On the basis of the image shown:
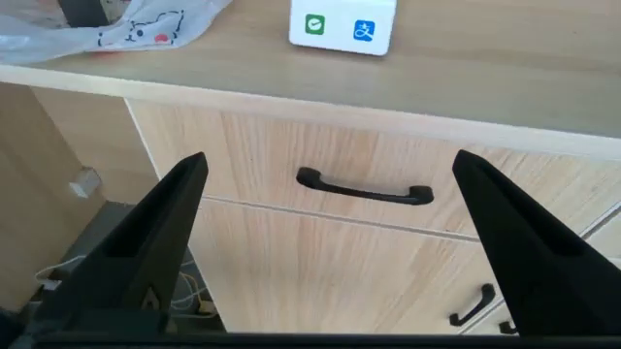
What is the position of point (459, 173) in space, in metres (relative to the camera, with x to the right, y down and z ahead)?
(0.059, 0.000, 0.123)

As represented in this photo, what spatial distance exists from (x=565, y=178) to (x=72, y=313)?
35.8 centimetres

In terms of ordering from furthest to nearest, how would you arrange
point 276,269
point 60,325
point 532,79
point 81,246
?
1. point 81,246
2. point 276,269
3. point 532,79
4. point 60,325

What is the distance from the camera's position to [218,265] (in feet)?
1.664

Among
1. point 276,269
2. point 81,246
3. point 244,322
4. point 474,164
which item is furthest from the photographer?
point 81,246

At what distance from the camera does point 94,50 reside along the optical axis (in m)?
0.270

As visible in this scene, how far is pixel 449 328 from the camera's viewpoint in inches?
23.19

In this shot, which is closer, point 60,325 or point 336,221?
point 60,325

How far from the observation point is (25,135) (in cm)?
95.2

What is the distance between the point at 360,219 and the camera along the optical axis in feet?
1.198

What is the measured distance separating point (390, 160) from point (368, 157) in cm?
2.1

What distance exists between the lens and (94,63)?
269mm

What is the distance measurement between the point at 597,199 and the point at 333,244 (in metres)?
0.277

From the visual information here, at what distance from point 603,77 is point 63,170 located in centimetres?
138.4

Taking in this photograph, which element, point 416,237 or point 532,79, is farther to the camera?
point 416,237

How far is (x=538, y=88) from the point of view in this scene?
0.286 meters

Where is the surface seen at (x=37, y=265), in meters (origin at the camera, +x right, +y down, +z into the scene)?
(-0.937, 0.318, 1.093)

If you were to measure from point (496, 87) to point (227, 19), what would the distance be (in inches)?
10.99

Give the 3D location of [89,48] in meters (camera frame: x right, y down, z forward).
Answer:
(-0.182, -0.103, 0.262)

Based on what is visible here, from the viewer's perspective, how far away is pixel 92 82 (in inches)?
10.20

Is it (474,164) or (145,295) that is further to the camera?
(474,164)

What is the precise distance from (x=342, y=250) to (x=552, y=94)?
283 millimetres

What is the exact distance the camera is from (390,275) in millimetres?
461
